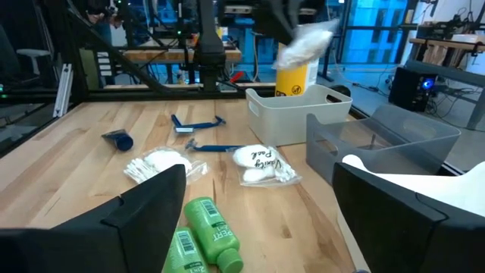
1. Robot, how far forward along the gripper's pointing direction is the bottle near column 217, row 240 from your fingertips, in mm?
99 mm
2. Looking down from my wrist, is the bottle near column 217, row 240 off to my left?
Yes
3. On the wrist camera, does the arm need to shift up or down to be pointed dead at the bottle near column 217, row 240?
Down
